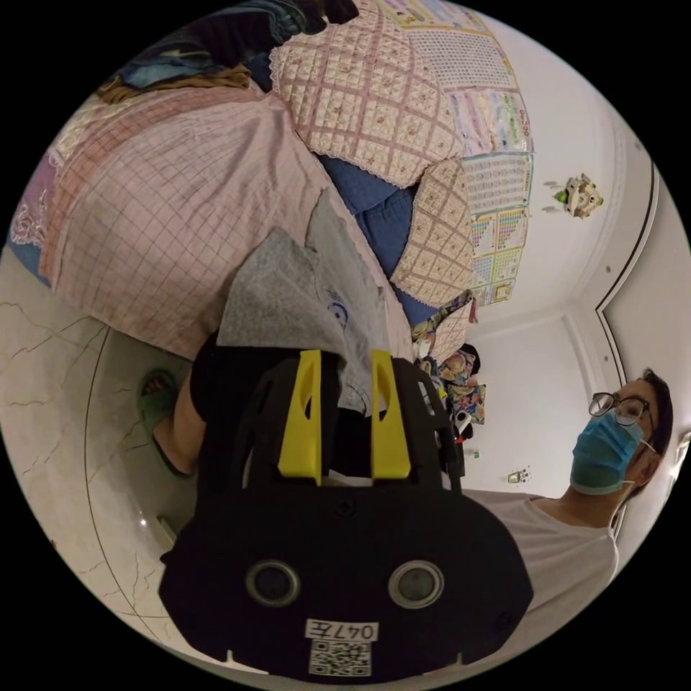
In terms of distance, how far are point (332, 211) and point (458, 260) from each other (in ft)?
3.687

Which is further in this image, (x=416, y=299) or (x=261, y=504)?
(x=416, y=299)

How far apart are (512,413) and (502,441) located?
473mm

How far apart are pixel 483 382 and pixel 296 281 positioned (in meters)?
3.510

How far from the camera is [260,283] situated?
0.929 ft

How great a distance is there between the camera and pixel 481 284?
2.139 m

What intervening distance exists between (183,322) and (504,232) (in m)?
2.398

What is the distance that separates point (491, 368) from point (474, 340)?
0.583 m

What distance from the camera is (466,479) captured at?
257.3 cm

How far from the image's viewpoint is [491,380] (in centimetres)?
281.3

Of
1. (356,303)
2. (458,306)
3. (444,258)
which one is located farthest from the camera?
(458,306)

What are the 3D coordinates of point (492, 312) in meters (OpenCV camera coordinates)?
(2.311, -0.606, 2.694)

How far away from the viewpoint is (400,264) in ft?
3.703

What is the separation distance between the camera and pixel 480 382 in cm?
289.7

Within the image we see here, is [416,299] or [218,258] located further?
[416,299]

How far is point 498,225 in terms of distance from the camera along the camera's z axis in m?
1.349

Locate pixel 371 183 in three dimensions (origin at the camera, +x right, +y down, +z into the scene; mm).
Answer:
(108, -742, 709)

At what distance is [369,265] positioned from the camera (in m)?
0.895

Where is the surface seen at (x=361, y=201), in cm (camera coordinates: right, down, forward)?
(6.8, -70.3, 80.3)

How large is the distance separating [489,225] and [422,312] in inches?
43.36

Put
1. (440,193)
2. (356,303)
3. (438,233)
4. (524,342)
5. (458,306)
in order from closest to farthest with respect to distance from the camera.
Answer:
1. (356,303)
2. (440,193)
3. (438,233)
4. (458,306)
5. (524,342)

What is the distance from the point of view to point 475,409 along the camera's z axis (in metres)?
2.563
